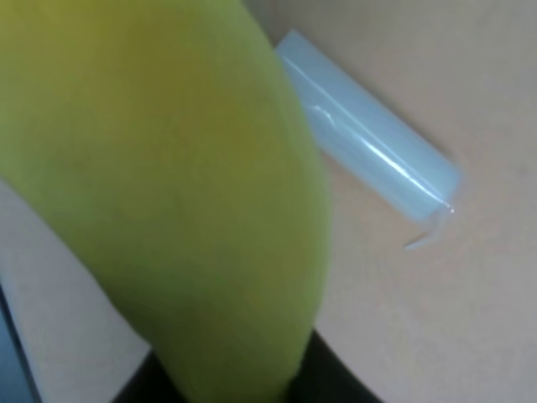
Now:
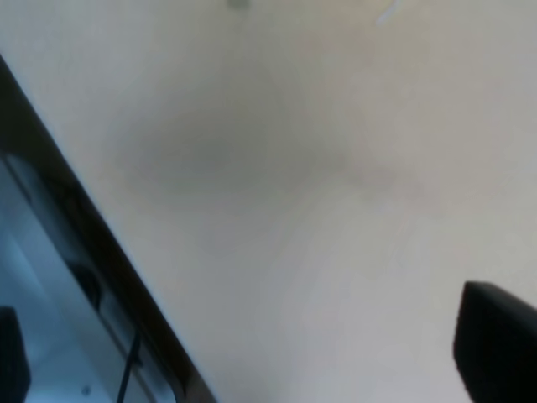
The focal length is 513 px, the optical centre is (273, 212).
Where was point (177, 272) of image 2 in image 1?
out of view
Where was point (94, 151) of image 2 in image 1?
[54, 325]
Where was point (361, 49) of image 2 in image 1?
[384, 274]
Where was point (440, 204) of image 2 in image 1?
out of view
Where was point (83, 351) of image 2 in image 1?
out of view
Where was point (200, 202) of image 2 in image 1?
out of view
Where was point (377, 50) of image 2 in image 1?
[402, 279]
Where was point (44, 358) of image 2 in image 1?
out of view
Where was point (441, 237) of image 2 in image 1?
out of view
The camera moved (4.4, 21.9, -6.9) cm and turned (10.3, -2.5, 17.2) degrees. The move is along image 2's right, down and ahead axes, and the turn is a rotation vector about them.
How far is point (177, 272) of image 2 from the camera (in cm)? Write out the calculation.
Match in image 1: out of view, so can't triangulate
Depth ≈ 38.2 cm
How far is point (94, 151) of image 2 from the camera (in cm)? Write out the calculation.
Match in image 1: (54, 325)
Lens distortion: small
Without the rotation = (54, 325) rotated by (-10.3, 2.5, -17.2) degrees = (125, 484)
Parallax in y = 484 - 151 = 333 px
Pixels from centre = 484 - 212 = 272 px
Depth = (focal length * move down - pixels from centre * move ahead) / parallax = (513 * 21.9 - 272 * (-6.9)) / 333 = (11234.7 - (-1876.8)) / 333 = 13111.5 / 333 = 39.4 cm
